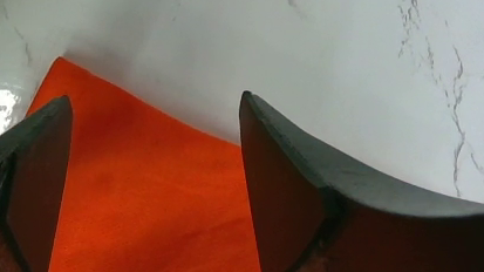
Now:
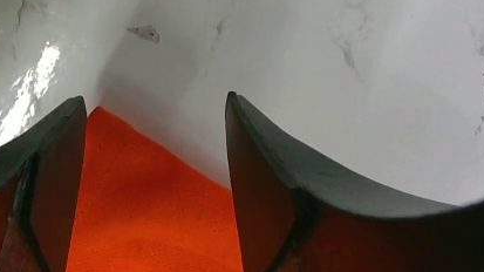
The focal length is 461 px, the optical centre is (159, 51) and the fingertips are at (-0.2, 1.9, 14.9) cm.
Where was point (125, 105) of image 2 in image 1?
[104, 52]
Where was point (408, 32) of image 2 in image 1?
out of view
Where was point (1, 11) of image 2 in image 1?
out of view
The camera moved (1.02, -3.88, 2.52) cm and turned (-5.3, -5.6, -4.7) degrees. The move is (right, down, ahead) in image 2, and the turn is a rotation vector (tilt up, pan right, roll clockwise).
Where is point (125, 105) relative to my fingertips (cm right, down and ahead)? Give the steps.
Match in image 1: (104, 52)
Lens distortion: small
Corrected for the turn = (104, 52) rotated by (5.3, 5.6, 4.7) degrees = (151, 7)
Parallax in y = 7 - 105 = -98 px
Pixels from centre = 7 - 51 = -44 px
Depth = (focal length · move down - pixels from centre · move ahead) / parallax = (461 · (-3.88) - (-44) · 2.52) / (-98) = (-1788.68 - (-110.88)) / (-98) = -1677.8 / (-98) = 17.1 cm
Right of the camera = (x - centre x) · depth / focal length = (125 - 159) · 17.1 / 461 = -1.3 cm
Down from the camera = (y - centre y) · depth / focal length = (105 - 51) · 17.1 / 461 = 2.0 cm
Offset = (right, down, depth) - fingertips = (-1.3, 2.0, 17.1) - (-0.2, 1.9, 14.9) = (-1.1, 0.1, 2.2) cm
Would closing now pinch that exact spot? maybe
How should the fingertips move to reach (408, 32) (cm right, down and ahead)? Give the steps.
Match in image 1: out of view, so can't triangulate
Depth ≈ 17.1 cm
Right of the camera = (x - centre x) · depth / focal length = (408 - 159) · 17.1 / 461 = 9.2 cm
Down from the camera = (y - centre y) · depth / focal length = (32 - 51) · 17.1 / 461 = -0.7 cm
Offset = (right, down, depth) - fingertips = (9.2, -0.7, 17.1) - (-0.2, 1.9, 14.9) = (9.4, -2.6, 2.2) cm
Would closing now pinch that exact spot? no
